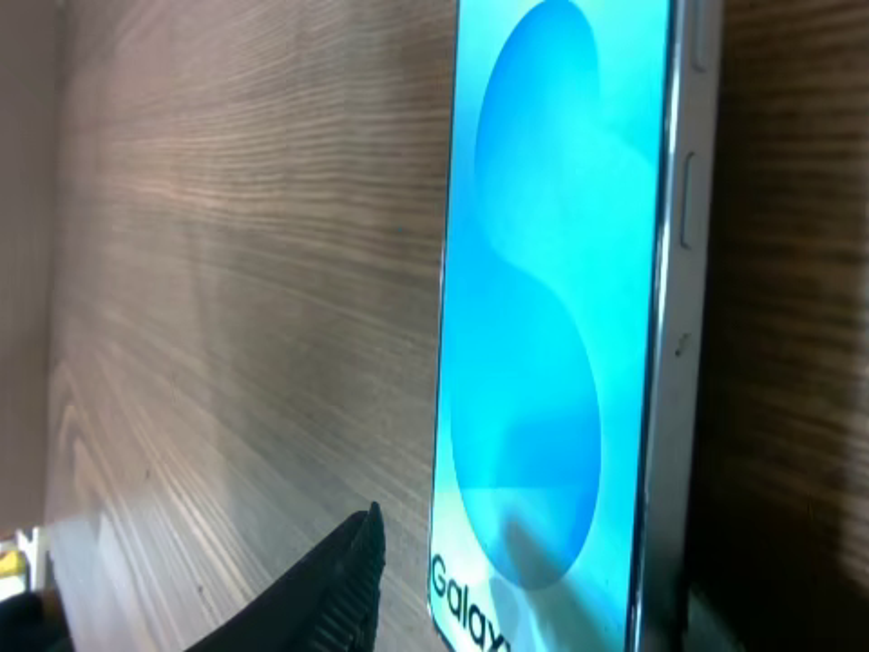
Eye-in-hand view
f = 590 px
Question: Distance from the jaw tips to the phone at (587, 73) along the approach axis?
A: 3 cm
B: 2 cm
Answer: B

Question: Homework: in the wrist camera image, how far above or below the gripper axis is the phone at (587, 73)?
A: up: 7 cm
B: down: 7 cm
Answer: A

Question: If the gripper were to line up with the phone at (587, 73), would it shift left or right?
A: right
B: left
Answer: A

